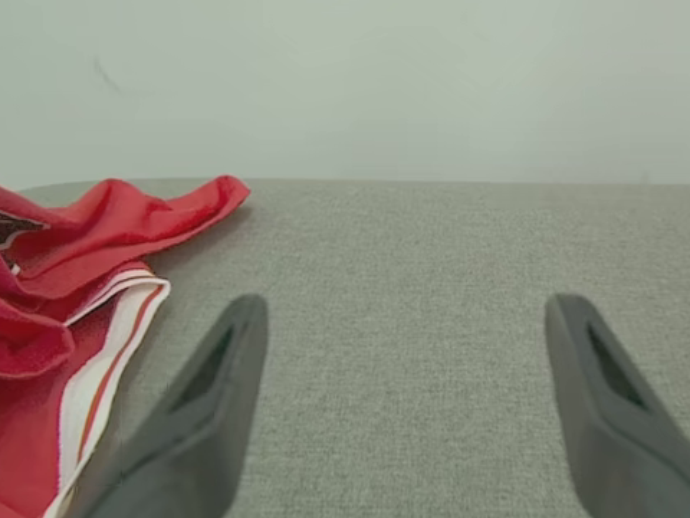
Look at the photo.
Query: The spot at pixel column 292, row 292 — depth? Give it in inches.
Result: ~11.9 inches
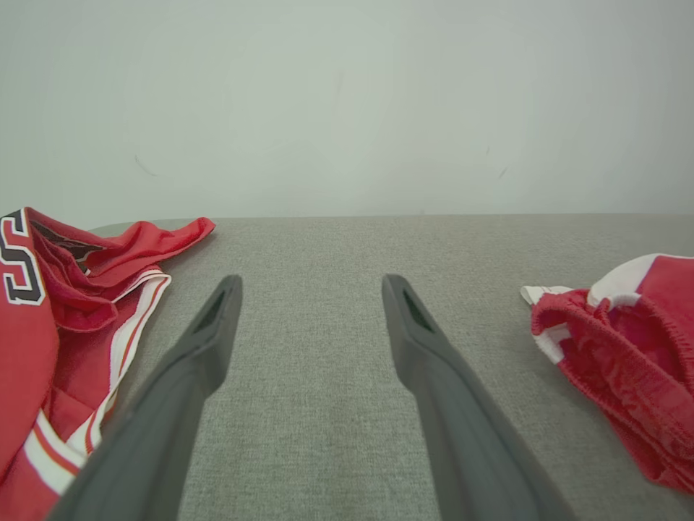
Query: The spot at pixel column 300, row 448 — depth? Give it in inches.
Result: ~6.6 inches
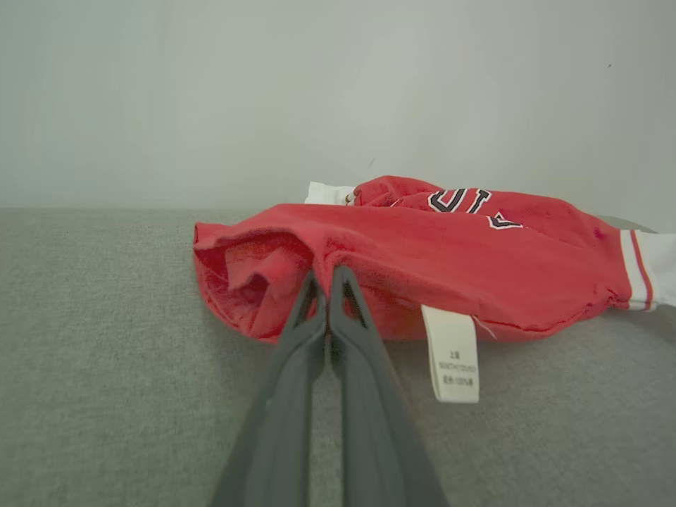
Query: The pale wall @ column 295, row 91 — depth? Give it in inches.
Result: ~15.2 inches
